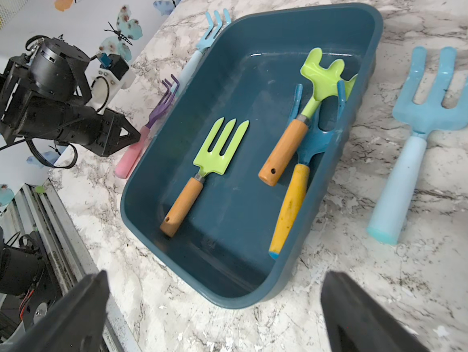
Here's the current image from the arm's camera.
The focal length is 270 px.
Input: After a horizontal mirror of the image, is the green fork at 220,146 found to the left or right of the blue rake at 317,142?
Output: Right
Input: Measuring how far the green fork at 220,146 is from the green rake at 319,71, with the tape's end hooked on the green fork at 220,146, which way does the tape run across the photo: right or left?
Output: Right
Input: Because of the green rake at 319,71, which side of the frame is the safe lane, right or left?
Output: Left
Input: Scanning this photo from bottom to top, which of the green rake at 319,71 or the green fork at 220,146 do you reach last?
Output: The green rake
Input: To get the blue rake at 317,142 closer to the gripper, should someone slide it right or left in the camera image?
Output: Left
